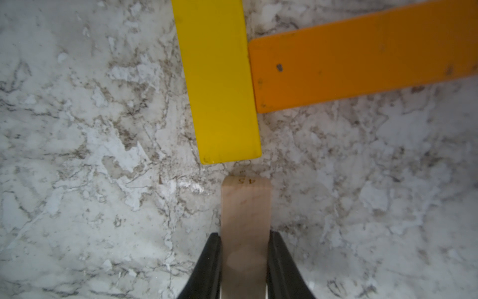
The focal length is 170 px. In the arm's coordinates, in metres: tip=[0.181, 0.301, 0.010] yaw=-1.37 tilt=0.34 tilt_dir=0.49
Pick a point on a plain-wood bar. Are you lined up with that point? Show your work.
Plain-wood bar: pixel (246, 207)
Spot straight below the gripper: (241, 243)
Offset right in the image ≈ 0.003 m
Offset up in the image ≈ 0.026 m
Image right, in the arm's axes = (cos(yaw), sin(yaw)) = (cos(-1.37), sin(-1.37)) = (0.199, -0.980)
Image up, in the arm's axes = (-sin(yaw), cos(yaw)) = (0.980, 0.199)
Move = offset right × image right + offset up × image up = 0.003 × (0.199, -0.980) + 0.026 × (0.980, 0.199) = (0.026, 0.002) m
New position = tip + move = (0.181, 0.301) + (0.026, 0.002) = (0.207, 0.303) m
Distance to move = √(0.026² + 0.002²) = 0.026 m
Lined up (within 0.02 m)? 0.026 ≥ 0.02, so no
